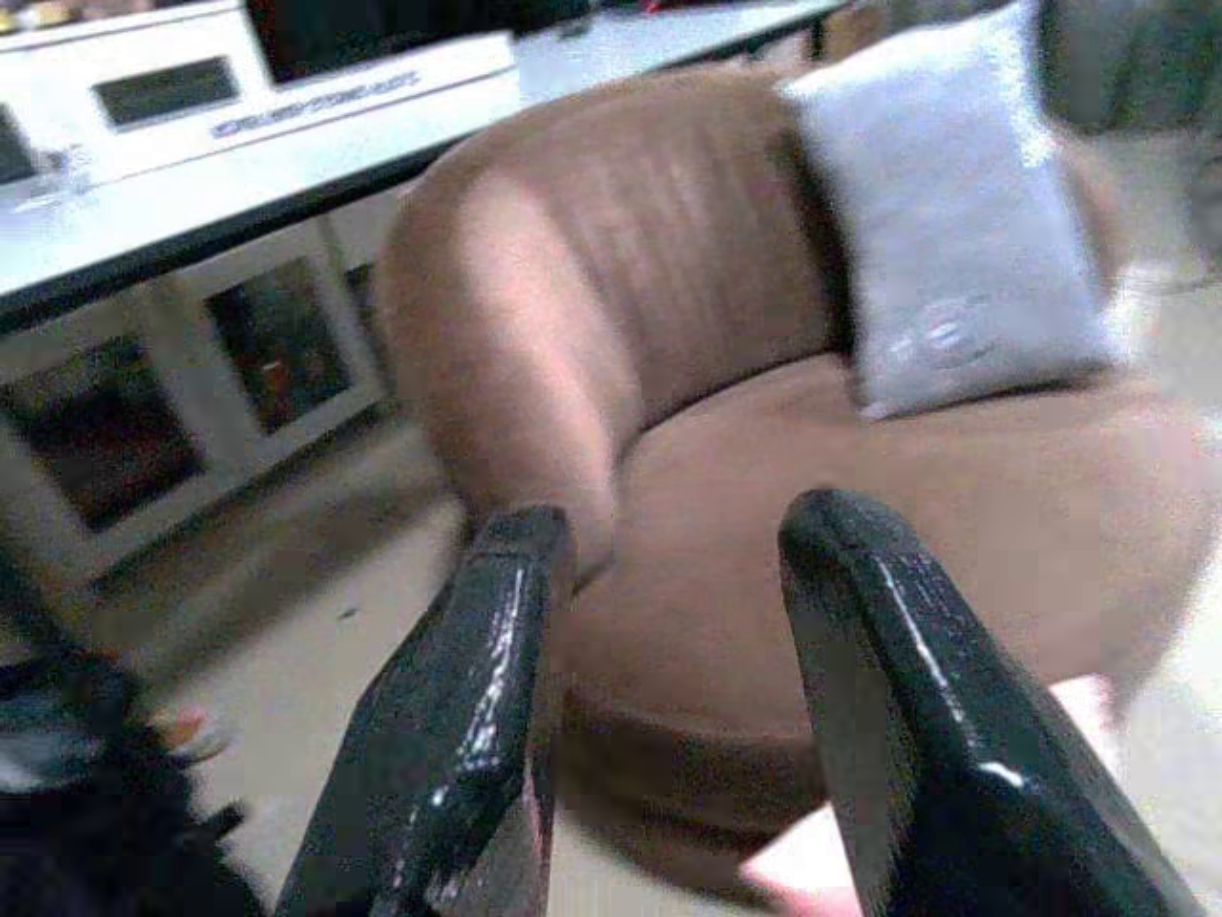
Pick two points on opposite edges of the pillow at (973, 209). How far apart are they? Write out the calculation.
True size ~ 23.3 cm
Edge pixels: (846, 241), (1068, 186)
Size in pixels = sqrt((1068 - 846)**2 + (241 - 186)**2) = 229 px
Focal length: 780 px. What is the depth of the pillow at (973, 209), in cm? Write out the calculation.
Distance = focal length * true size / size in pixels = 780 * 23.3 / 229 = 79.4 cm
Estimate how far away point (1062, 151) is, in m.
0.883
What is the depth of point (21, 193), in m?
1.007
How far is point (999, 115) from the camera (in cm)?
80.1
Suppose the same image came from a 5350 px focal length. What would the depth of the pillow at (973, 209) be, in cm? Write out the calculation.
Distance = focal length * true size / size in pixels = 5350 * 23.3 / 229 = 544.3 cm
